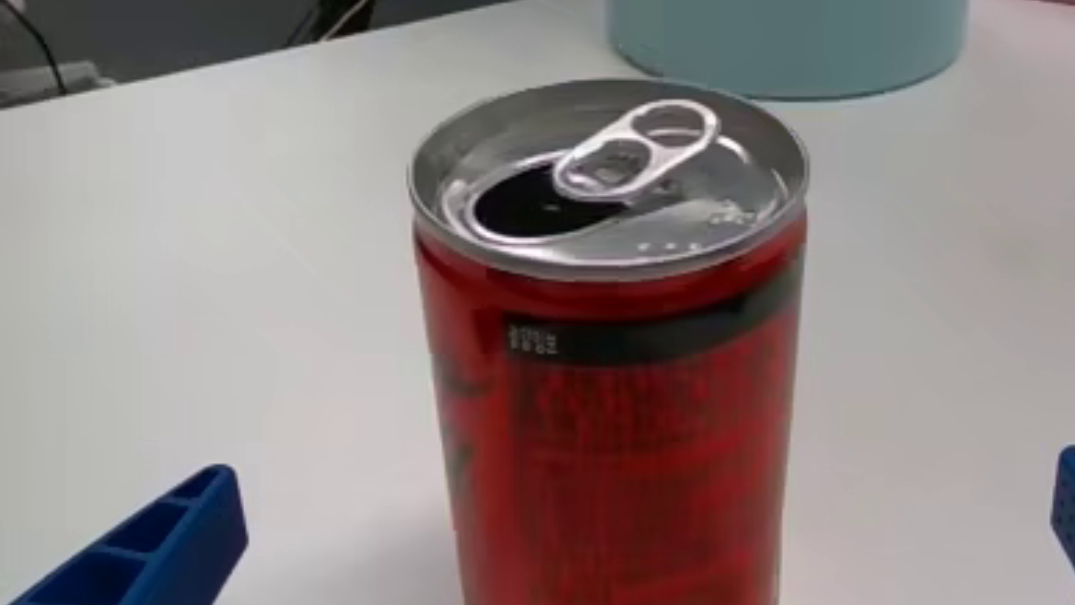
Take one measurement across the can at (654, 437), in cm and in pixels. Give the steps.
True size ≈ 4.8 cm
Opposite edges: (443, 437), (788, 437)
Size in the image = 788 - 443 = 345 px
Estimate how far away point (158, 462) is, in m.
0.239
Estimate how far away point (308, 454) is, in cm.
24.1
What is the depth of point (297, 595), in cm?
20.7
